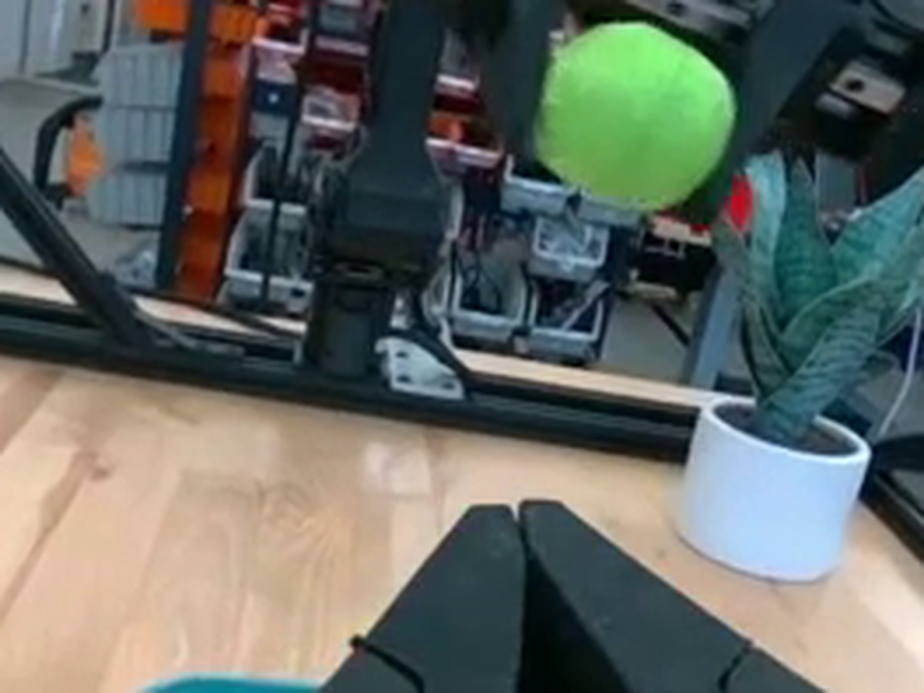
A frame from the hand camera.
Which vertical edge of the frame is not the closest one to the green ball, right or left? -> Left.
Would lifting the green ball straight up in the picture leave it on the right side of the image? -> Yes.
